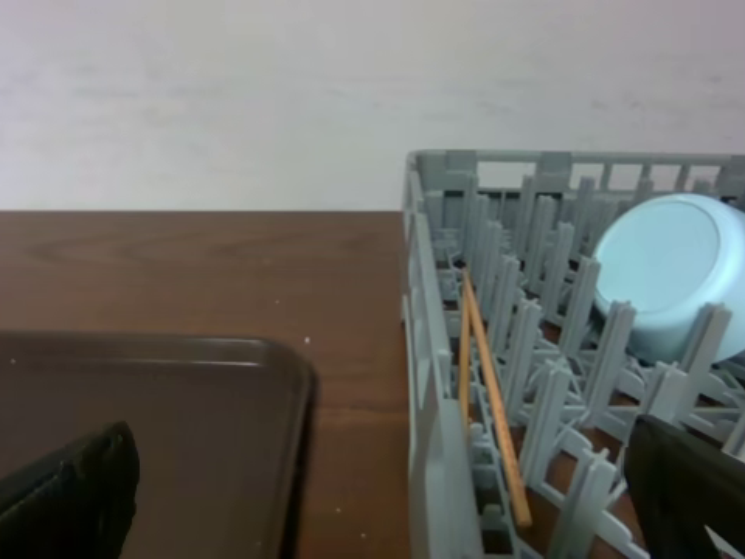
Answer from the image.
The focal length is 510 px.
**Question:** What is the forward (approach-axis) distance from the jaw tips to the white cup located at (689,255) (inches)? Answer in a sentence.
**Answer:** The remaining forward travel before the fingers are even with the white cup located at (689,255) is 8.4 inches.

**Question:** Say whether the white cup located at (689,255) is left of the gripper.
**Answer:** No.

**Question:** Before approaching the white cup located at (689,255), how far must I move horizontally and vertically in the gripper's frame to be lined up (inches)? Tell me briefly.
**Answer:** Shift 7.7 inches to the right and 1.7 inches down.

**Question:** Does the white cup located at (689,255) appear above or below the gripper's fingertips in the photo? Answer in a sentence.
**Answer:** In the photo, the white cup located at (689,255) is above the gripper's fingertips.

